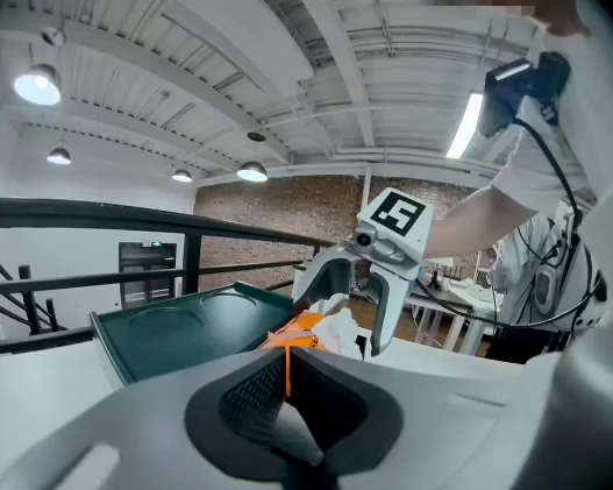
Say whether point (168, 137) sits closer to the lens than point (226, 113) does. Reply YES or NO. NO
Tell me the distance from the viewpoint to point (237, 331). Around 0.6 feet
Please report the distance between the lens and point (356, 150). Around 10.8 feet
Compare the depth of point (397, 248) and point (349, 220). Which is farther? Point (349, 220)
